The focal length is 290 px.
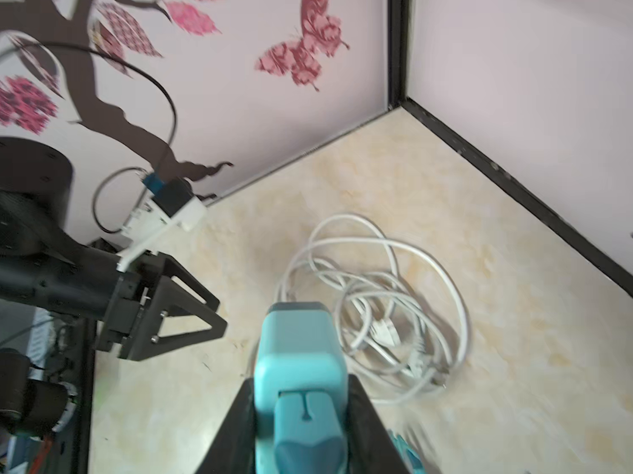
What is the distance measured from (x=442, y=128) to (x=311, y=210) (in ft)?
0.999

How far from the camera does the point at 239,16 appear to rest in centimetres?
44.3

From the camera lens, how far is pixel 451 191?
482mm

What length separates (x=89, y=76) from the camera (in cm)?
41.4

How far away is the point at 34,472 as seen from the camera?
14.76 inches

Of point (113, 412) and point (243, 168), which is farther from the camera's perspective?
point (243, 168)

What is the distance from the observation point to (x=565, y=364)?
1.107ft

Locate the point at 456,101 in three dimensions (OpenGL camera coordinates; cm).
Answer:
(25.3, 23.2, -52.8)

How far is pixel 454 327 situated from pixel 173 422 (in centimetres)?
38.9

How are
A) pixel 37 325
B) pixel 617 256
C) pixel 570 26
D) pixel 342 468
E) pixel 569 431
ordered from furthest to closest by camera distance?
pixel 37 325 → pixel 617 256 → pixel 570 26 → pixel 569 431 → pixel 342 468

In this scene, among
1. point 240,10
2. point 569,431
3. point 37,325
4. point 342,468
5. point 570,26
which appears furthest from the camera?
point 37,325

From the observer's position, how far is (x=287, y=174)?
0.583 m

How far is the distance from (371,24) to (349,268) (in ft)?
1.434

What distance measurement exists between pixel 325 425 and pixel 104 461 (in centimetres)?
48.2

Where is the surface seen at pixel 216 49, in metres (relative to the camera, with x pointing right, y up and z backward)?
(-0.168, 0.294, -0.461)

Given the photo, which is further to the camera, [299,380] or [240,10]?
[240,10]

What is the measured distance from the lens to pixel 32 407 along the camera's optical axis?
350mm

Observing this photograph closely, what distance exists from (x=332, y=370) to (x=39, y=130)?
0.609m

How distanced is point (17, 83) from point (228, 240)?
372 millimetres

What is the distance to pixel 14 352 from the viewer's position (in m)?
0.350

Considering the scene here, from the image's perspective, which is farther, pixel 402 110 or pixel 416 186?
pixel 402 110

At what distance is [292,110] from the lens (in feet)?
1.943

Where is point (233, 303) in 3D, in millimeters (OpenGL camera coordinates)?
(-135, -100, -457)
